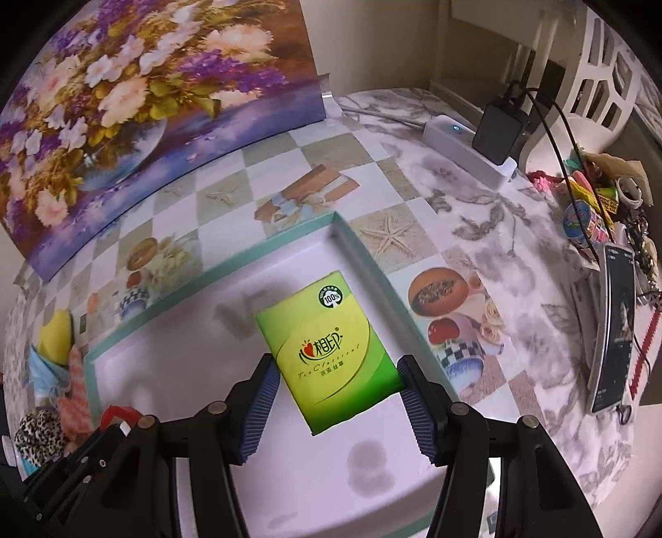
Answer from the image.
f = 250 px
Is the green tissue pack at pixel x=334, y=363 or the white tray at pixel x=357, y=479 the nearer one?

The green tissue pack sits closer.

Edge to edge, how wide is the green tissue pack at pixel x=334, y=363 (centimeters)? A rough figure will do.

4 cm wide.

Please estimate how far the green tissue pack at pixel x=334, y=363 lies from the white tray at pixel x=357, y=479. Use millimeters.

About 108 mm, straight-line.

